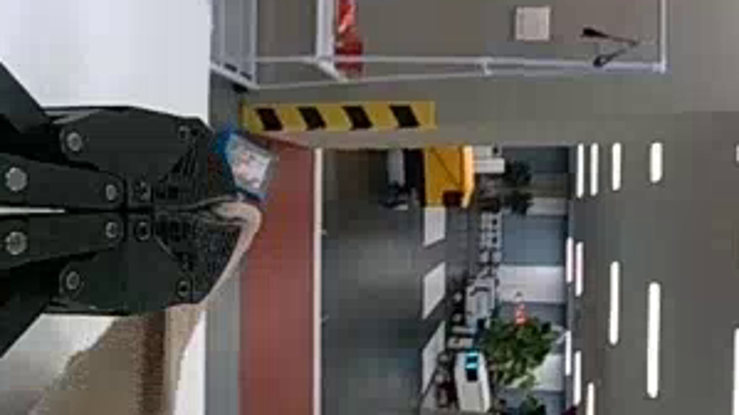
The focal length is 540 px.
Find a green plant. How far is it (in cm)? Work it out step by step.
Pixel: (517, 342)
Edges: (519, 324), (519, 386)
Apparent size = 386 - 324 = 62 px
True size: about 109.6 cm
Distance = focal length * true size / apparent size = 540 * 109.6 / 62 = 954.6 cm
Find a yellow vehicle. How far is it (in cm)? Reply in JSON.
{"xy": [431, 171], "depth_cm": 466.8}
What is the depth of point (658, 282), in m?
5.973
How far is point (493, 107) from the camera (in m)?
2.000
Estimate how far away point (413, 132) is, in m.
2.224
